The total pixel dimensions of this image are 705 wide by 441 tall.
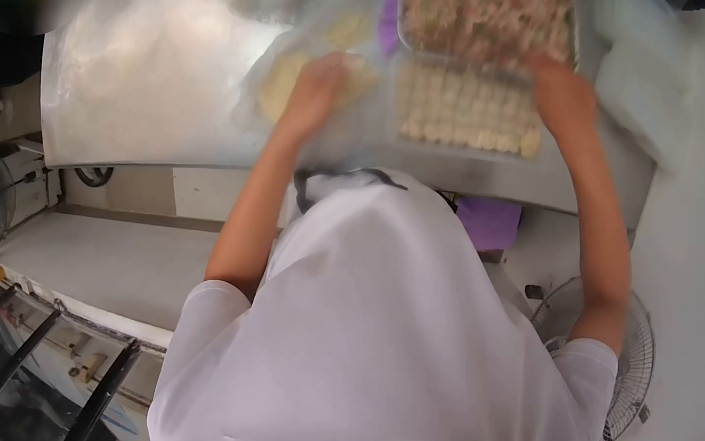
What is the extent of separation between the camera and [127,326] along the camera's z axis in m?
0.853

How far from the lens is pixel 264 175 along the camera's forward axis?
0.352 m

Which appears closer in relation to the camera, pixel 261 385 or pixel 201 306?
pixel 261 385

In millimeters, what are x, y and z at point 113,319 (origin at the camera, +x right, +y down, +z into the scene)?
(-937, 371, 871)

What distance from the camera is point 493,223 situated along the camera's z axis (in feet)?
3.657

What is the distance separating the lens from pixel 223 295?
1.026 ft

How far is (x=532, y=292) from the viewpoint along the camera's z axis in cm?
97.4

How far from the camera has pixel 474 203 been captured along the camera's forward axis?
42.47 inches

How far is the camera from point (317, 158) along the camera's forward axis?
562 mm

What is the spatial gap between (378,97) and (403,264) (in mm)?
340

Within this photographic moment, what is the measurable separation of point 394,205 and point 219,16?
1.558ft

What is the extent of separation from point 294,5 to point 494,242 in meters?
1.131

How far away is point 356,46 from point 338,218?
1.030 ft

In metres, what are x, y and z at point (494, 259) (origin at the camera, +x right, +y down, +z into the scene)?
(0.784, 0.206, 1.538)

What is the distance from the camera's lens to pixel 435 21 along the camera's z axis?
37.0 cm

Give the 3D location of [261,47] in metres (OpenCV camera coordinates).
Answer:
(-0.158, -0.311, 0.462)

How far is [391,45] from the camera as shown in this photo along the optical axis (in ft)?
1.487

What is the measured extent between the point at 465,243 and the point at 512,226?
95.4cm

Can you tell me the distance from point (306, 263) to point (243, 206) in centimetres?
13.2
